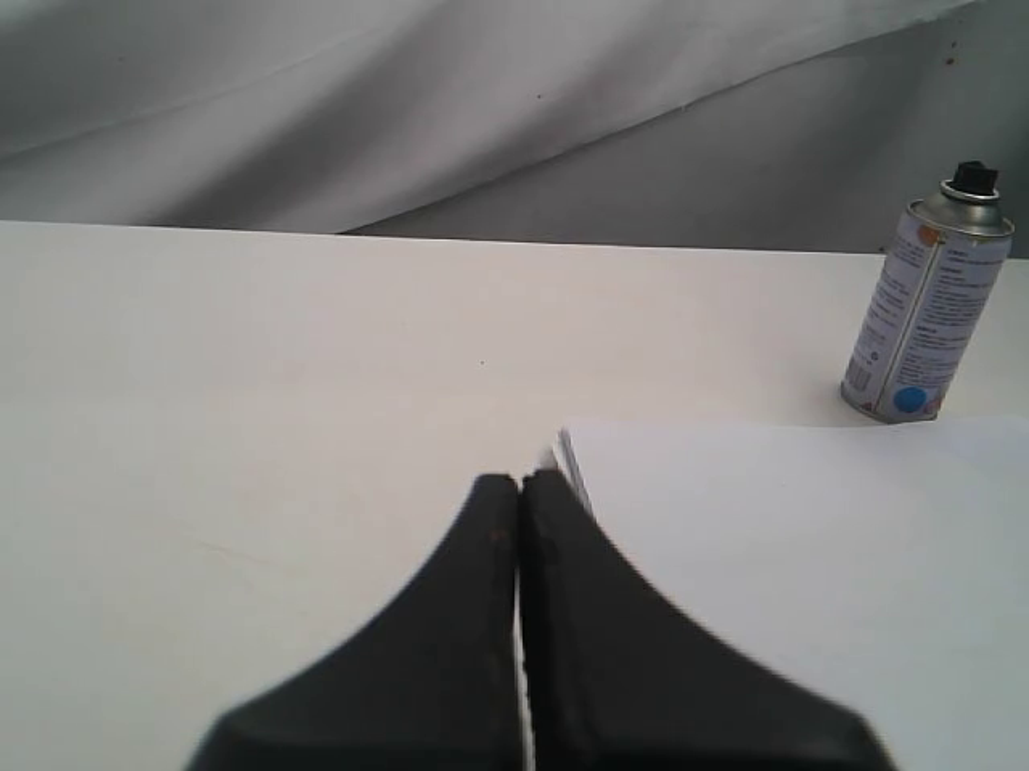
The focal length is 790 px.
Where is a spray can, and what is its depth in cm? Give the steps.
Location: (949, 252)
Opposite edges: (874, 417), (985, 167)
Span in pixels = sqrt((985 - 874)^2 + (417 - 167)^2) = 274 px
Real span: about 15.9 cm
Distance from the camera = focal length * real span / span in pixels = 790 * 15.9 / 274 = 45.8 cm
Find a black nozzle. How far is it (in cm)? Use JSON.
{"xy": [976, 180], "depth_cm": 43.6}
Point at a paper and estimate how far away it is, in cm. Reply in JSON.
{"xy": [856, 558], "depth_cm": 38.9}
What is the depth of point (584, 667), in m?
0.066
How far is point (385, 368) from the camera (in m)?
0.509
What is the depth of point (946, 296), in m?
0.446
